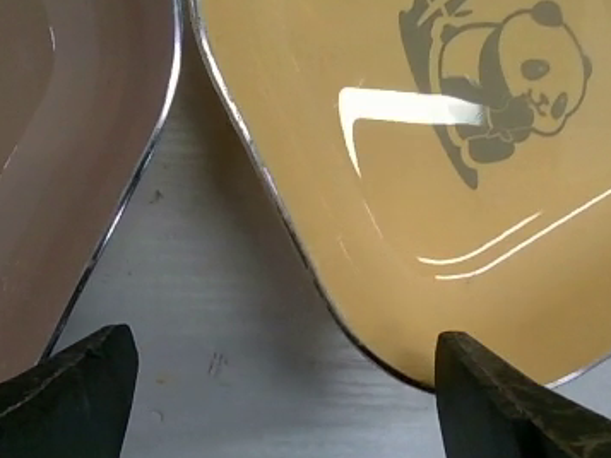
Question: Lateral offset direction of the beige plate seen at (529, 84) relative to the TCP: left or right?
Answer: Right.

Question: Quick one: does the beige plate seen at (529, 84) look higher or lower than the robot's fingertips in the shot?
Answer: Higher.

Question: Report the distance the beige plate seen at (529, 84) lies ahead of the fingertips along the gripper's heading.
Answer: ~7.5 centimeters.

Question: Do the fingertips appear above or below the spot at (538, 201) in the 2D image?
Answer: Below.

